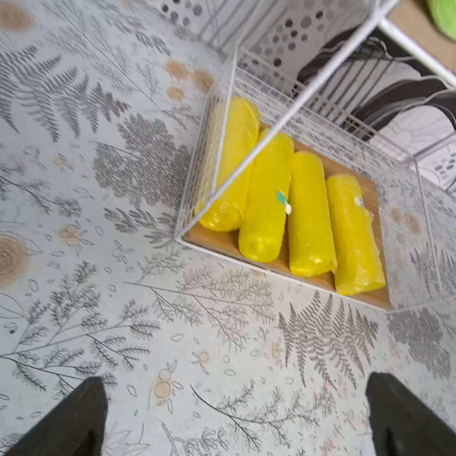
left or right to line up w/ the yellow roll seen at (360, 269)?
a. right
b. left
a. right

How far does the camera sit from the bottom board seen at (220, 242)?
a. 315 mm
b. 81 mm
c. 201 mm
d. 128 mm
a. 315 mm

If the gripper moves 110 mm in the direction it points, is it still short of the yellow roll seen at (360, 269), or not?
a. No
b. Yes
b. Yes

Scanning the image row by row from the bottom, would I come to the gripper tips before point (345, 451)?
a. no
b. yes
a. no

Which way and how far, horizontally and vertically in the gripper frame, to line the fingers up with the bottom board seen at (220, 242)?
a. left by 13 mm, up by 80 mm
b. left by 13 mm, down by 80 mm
b. left by 13 mm, down by 80 mm

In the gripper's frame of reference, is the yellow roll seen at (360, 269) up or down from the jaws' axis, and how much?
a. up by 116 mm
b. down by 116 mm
b. down by 116 mm

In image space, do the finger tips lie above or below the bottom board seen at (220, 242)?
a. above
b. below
b. below

